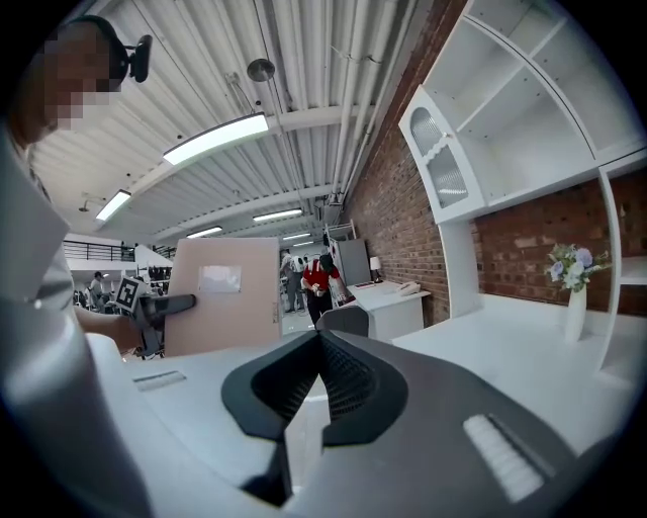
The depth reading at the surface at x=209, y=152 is 1.34 m.
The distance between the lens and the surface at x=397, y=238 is 1.70 m.
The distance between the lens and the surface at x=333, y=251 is 3.21 m.
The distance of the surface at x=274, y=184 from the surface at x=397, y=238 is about 2.71 m.
